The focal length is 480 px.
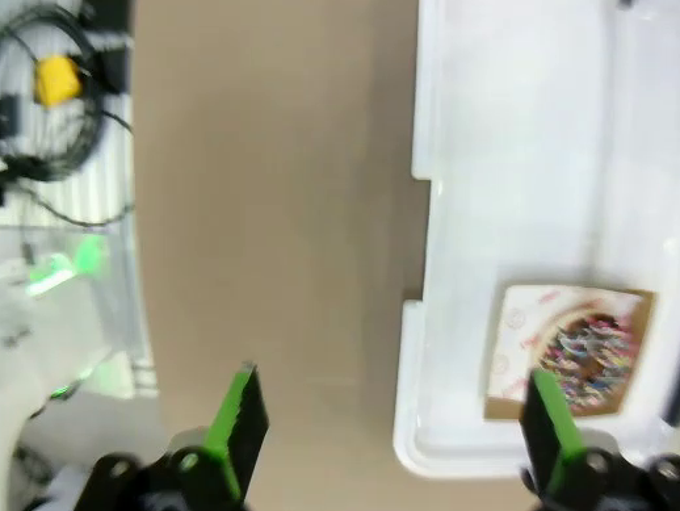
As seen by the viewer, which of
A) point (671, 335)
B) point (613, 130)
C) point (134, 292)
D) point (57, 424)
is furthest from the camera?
point (57, 424)

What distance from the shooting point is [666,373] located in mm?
394

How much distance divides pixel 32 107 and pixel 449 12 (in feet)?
1.724

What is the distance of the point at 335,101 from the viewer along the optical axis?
35.6cm

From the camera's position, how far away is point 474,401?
413 millimetres

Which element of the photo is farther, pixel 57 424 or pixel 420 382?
pixel 57 424

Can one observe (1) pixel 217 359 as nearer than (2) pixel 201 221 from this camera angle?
No

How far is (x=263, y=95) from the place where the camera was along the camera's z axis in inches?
14.13

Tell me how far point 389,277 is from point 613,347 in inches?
8.02

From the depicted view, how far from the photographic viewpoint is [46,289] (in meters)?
0.504

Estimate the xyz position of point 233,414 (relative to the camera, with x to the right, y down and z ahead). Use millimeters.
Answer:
(-28, 41, 117)

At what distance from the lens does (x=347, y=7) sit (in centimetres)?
33.3

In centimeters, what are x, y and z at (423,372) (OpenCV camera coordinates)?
(7.3, 10.3, 40.6)

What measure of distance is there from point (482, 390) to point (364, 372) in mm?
110

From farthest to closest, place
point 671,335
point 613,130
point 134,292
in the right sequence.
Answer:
point 134,292 → point 671,335 → point 613,130

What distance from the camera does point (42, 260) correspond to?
54.4 centimetres

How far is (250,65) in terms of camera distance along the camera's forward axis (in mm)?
352

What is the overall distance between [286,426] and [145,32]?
0.383m

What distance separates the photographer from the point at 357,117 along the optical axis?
35.9 centimetres

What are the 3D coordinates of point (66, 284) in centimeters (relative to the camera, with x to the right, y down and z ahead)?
(-34.7, 3.7, 53.4)

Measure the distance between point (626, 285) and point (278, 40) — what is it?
1.195ft

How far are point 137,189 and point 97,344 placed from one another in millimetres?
281

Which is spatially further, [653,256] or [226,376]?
[226,376]
